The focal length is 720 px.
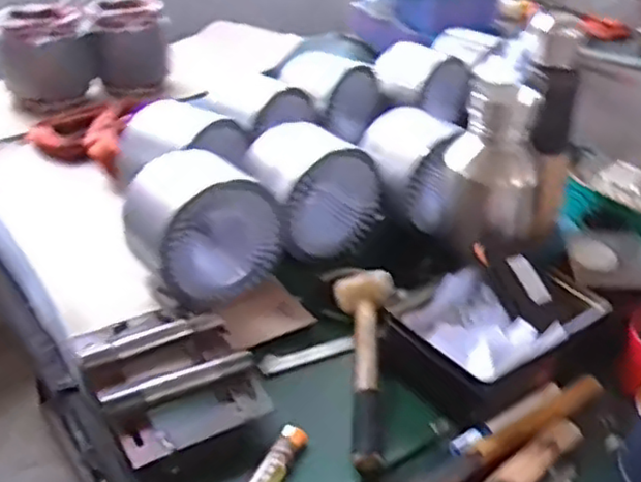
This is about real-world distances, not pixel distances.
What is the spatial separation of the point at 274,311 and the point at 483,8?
1052mm

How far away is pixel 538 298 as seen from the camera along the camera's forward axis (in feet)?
2.545

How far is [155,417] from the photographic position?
0.655 metres

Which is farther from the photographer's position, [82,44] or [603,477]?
[82,44]

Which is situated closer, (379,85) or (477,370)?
(477,370)

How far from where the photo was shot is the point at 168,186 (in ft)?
2.784

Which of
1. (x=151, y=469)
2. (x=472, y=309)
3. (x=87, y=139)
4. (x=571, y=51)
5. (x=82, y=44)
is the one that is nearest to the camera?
(x=151, y=469)

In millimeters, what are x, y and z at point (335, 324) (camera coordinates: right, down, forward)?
(17, 93, 809)

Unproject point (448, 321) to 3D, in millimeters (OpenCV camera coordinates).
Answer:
(136, 85, 761)

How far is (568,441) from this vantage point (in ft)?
2.133

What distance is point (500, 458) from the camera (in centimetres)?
63.3

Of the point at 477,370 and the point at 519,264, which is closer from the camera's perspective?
the point at 477,370

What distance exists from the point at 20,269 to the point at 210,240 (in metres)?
0.219

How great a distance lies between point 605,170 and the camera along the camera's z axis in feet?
3.249

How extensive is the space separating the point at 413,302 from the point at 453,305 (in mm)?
47

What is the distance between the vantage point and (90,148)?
1141 mm

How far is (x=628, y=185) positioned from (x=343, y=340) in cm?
46.5

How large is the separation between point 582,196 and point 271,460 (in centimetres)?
61.1

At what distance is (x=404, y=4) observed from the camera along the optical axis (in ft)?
5.124

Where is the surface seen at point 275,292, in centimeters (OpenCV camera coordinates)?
(-5.2, 6.1, 86.1)

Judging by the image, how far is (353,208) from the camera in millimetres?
915

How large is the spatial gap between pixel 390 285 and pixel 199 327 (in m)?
0.222

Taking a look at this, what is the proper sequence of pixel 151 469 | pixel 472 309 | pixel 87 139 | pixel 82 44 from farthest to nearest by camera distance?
1. pixel 82 44
2. pixel 87 139
3. pixel 472 309
4. pixel 151 469
